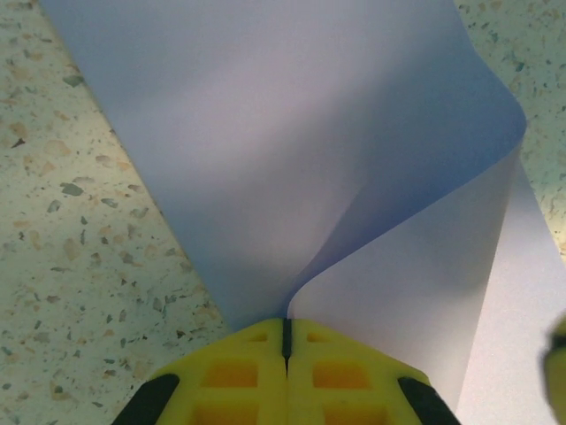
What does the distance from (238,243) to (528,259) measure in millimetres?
89

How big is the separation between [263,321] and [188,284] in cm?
2.2

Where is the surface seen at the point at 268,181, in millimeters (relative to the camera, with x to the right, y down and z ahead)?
(-4, -8, 91)

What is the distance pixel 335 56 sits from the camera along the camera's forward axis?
92 mm

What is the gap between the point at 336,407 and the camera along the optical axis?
56mm

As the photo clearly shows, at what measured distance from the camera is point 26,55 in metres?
0.081

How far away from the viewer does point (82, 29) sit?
0.271ft

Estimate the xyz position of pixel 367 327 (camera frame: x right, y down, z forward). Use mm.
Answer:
(24, 33, 98)

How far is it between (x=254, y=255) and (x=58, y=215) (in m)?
0.050

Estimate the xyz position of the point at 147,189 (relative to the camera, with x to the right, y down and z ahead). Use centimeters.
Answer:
(-3.4, -0.6, 8.7)

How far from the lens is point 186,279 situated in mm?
90

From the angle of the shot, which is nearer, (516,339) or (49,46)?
(49,46)

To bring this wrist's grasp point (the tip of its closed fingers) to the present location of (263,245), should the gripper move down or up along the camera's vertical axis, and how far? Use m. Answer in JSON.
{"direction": "up", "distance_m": 0.025}

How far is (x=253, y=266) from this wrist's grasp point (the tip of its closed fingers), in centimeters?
2.2

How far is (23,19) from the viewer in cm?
8.1

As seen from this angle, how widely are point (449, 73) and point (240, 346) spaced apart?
92mm

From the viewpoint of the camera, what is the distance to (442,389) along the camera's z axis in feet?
0.342

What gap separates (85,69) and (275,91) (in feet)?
0.154

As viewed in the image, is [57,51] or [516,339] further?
[516,339]

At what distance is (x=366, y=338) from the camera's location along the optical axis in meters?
0.099

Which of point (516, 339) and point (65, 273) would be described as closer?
point (65, 273)

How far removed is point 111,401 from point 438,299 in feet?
0.310

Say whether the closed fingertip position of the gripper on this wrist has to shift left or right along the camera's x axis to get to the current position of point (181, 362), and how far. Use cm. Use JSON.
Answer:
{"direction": "left", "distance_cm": 2.1}

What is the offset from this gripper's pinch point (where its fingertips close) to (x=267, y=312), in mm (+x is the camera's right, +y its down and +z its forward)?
(-5, -7, 1)

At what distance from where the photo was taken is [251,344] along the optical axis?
0.245 ft
